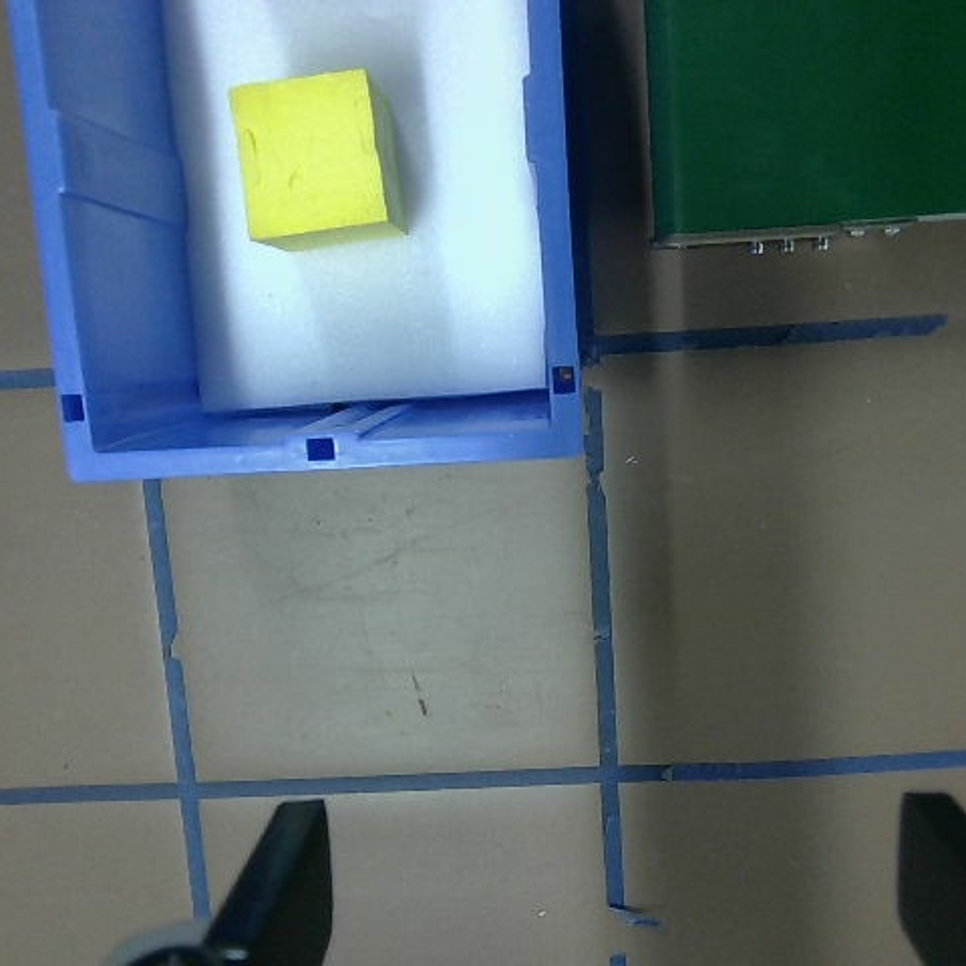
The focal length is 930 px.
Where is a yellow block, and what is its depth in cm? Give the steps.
Position in the image: (316, 145)
Opposite edges: (305, 76), (329, 241)
Apparent size = sqrt((329 - 305)^2 + (241 - 76)^2) = 167 px
True size: about 6.6 cm
Depth = focal length * true size / apparent size = 930 * 6.6 / 167 = 36.8 cm
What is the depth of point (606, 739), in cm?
52.1
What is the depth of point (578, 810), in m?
0.529
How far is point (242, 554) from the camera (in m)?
0.513
